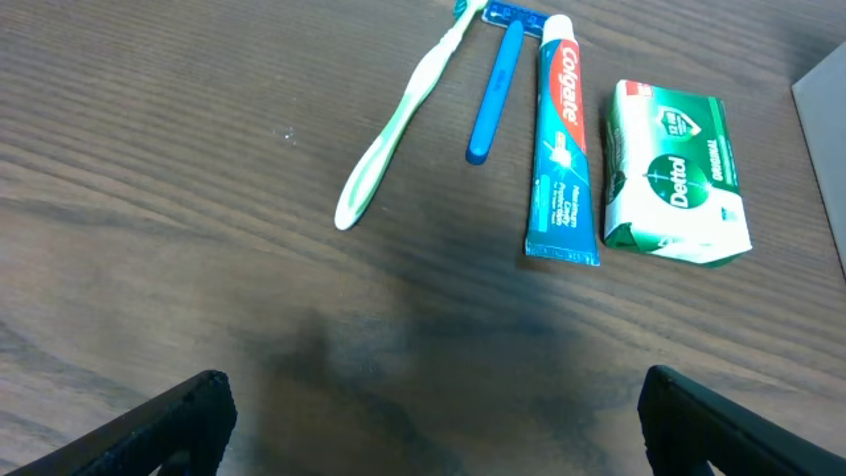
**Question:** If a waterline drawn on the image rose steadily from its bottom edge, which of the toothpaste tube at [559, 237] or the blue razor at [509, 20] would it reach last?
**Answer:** the blue razor

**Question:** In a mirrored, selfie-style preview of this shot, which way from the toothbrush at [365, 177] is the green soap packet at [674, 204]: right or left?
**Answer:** left

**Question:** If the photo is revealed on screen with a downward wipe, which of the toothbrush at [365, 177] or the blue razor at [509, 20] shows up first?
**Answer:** the blue razor

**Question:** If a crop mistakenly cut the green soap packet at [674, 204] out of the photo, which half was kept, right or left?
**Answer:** left

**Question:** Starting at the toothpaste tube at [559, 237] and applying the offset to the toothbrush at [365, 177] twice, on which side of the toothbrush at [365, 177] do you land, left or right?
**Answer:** left

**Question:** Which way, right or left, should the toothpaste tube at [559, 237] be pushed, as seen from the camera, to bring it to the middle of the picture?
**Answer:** left

